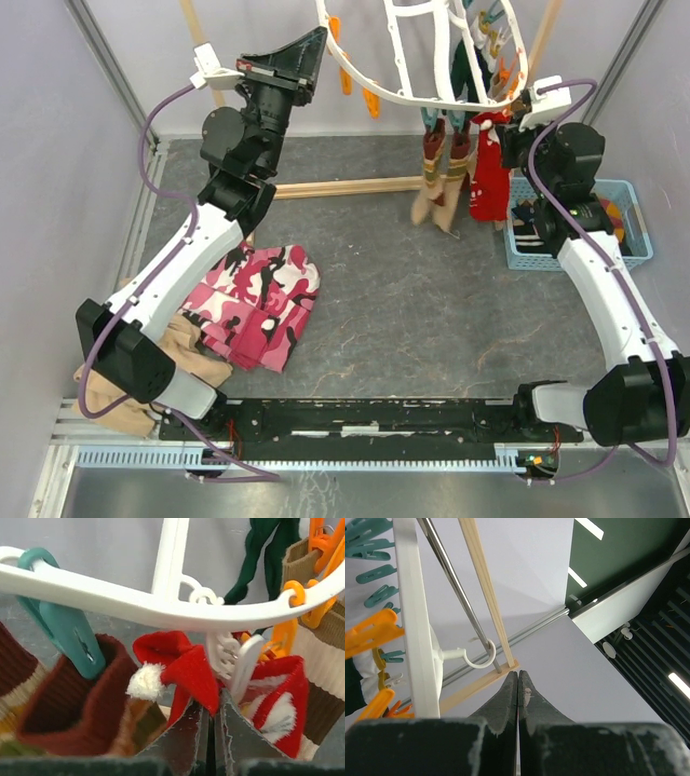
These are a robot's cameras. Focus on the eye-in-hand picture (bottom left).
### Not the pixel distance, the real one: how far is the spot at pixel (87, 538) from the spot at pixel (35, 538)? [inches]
4 in

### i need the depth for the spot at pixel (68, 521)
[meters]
0.57 m

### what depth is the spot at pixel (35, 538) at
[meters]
0.62 m

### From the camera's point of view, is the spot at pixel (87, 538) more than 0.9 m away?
nope

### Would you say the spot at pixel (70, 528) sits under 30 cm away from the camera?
nope

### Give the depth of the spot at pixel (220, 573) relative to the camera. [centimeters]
54 cm

